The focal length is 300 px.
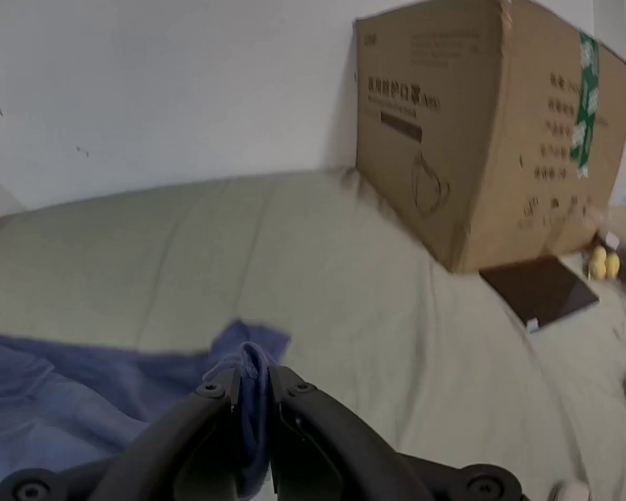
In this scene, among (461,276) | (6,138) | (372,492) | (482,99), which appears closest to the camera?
(372,492)

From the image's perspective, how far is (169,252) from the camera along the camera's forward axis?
573mm

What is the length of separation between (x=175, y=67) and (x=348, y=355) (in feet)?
2.856

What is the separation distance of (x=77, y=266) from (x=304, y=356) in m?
0.522

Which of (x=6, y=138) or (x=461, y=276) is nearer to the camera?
(x=461, y=276)

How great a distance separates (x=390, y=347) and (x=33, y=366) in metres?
0.532

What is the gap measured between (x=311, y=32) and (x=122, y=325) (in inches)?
35.45

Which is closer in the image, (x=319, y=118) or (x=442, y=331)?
(x=442, y=331)

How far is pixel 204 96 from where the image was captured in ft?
2.582

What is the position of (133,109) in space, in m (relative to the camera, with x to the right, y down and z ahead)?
(-0.536, -0.438, 0.744)

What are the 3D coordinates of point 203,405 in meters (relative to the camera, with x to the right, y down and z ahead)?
(-0.030, 0.045, 0.076)

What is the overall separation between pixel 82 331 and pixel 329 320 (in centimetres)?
39.9

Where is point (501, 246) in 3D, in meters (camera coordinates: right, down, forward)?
(0.369, -0.005, 0.524)

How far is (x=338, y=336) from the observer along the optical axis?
0.419 m

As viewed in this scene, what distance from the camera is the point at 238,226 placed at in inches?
26.03

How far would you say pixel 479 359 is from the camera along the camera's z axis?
380mm

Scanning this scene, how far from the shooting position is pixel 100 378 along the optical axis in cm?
31.4

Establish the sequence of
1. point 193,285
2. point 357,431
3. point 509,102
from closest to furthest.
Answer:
point 357,431
point 509,102
point 193,285

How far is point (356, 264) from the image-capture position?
55.8cm

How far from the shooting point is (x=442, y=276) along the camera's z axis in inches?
21.08

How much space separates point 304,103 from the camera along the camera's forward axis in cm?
87.2

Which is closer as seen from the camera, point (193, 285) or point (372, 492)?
point (372, 492)

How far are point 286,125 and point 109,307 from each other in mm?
734
